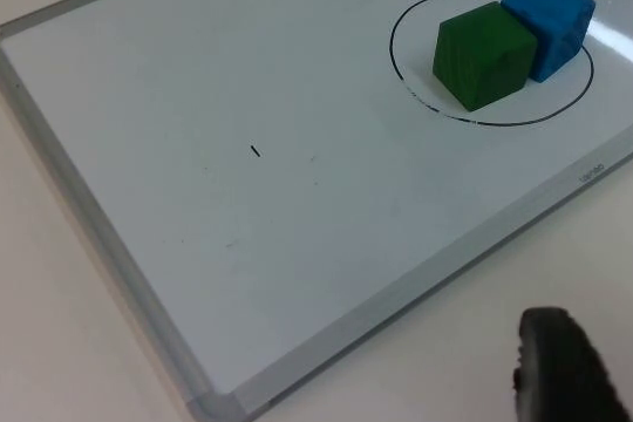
What's the distance from my viewpoint to the circle, in mm? A rough figure will do. Don't use digits.
five hundred twenty-five millimetres

will need to grip the green cube at (487, 49), how wide is it
Measure in mm. A rough figure will do. Don't use digits.
seventy-two millimetres

Estimate the camera's range to the green cube at (487, 49). Measure in mm. A rough figure will do. Don't use digits.
four hundred eighty-seven millimetres

